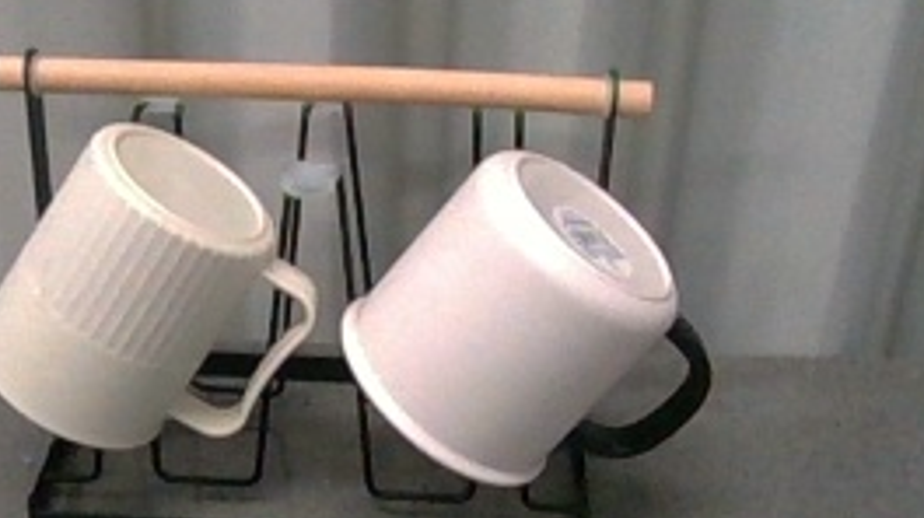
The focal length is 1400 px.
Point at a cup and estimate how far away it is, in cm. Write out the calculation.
Pixel: (530, 292)
Endpoints: (431, 456), (642, 231)
Span in the image = sqrt((642 - 431)^2 + (456 - 231)^2) = 308 px
Physical span: about 11.0 cm
Depth = focal length * physical span / span in the image = 1400 * 11.0 / 308 = 50.0 cm
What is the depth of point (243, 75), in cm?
54.1
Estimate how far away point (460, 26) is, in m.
0.666
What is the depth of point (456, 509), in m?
0.579
